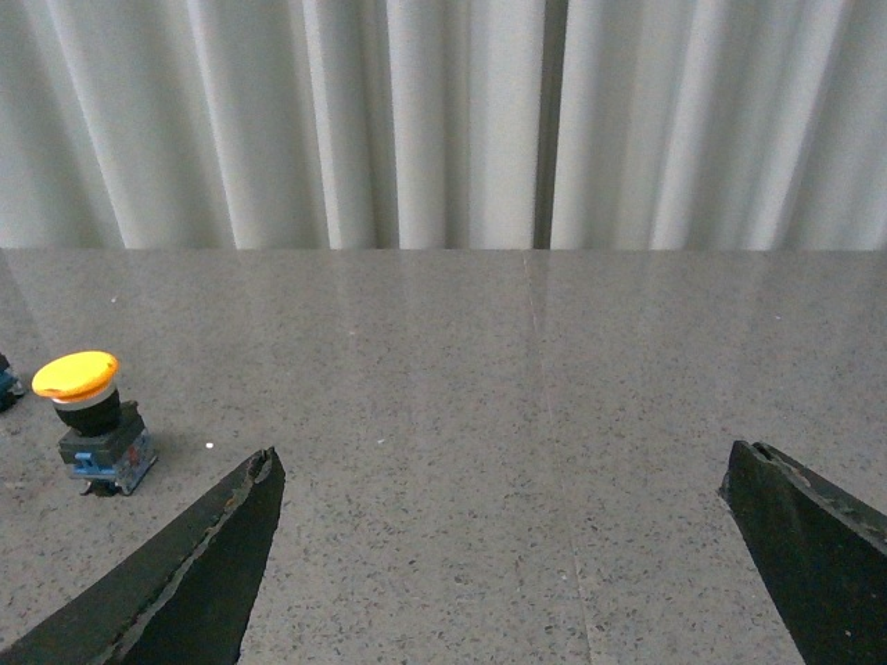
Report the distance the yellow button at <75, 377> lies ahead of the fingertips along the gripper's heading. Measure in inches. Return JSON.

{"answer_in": 6.2}

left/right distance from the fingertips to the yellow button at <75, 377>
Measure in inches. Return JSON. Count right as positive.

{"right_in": -7.8}

